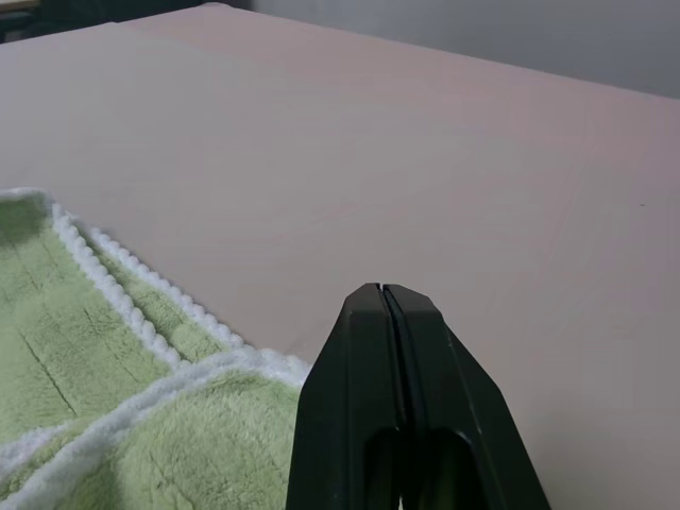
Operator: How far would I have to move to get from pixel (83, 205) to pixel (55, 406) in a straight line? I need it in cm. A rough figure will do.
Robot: 14 centimetres
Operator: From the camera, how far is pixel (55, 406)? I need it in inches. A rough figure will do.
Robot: 6 inches
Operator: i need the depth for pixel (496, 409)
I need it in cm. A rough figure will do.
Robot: 6 centimetres
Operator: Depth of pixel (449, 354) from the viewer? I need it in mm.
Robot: 67 millimetres
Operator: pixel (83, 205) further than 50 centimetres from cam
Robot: no
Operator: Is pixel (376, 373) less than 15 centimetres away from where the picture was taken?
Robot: yes
